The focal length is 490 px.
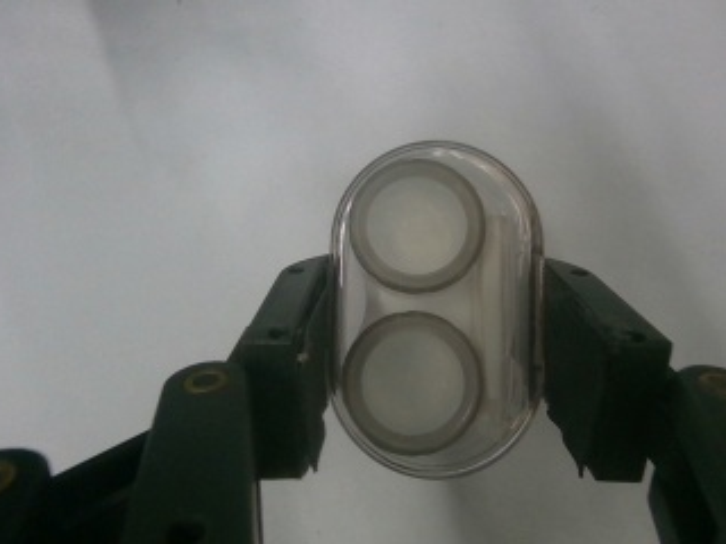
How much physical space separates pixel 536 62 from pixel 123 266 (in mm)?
159

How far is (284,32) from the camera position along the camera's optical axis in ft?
0.59

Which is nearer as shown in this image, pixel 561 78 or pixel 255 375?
pixel 255 375

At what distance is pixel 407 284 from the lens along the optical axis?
0.08 meters

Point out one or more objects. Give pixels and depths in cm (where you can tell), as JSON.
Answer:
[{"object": "small clear oval case", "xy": [436, 307]}, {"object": "worktop", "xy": [73, 137], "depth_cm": 18.2}]

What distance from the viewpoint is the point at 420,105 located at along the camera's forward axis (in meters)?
0.17

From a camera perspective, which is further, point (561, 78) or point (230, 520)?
point (561, 78)

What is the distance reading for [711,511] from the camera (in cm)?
5.0

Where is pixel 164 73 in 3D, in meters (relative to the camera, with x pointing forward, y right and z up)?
(0.182, -0.072, 0.073)

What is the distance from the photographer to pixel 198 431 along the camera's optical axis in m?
0.06

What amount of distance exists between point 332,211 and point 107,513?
0.12 m

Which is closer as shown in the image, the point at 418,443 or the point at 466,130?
the point at 418,443

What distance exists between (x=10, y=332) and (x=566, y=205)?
195 millimetres

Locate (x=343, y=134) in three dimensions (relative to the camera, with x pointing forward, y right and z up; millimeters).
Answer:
(172, -7, 48)

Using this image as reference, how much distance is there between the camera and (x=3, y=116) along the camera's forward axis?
0.612 feet

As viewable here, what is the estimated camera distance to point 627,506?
5.70 inches

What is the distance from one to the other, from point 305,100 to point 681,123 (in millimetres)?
128

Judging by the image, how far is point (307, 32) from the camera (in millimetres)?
179
